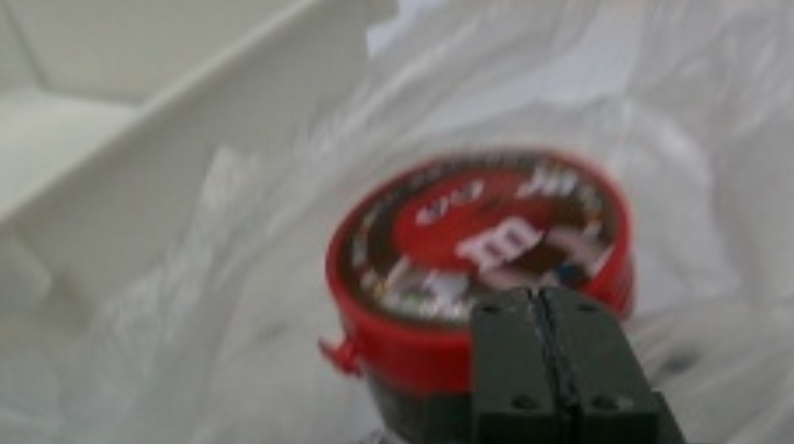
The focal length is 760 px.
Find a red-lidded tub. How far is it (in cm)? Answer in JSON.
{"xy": [480, 253], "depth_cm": 15.0}
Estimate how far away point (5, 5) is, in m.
0.42
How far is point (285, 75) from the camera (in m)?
0.26
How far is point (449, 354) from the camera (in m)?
0.14
